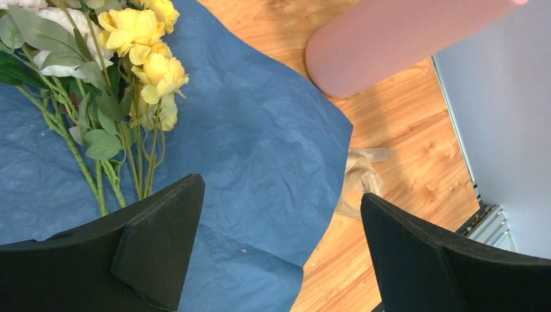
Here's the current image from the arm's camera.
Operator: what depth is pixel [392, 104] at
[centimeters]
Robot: About 57.0 cm
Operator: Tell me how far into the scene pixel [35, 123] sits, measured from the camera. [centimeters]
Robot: About 30.0 cm
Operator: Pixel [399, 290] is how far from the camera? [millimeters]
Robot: About 98 mm
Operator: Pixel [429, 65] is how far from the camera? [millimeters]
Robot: About 641 mm
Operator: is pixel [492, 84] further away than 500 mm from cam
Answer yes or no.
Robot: Yes
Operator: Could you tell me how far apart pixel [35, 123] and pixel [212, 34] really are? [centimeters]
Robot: About 24.1 cm
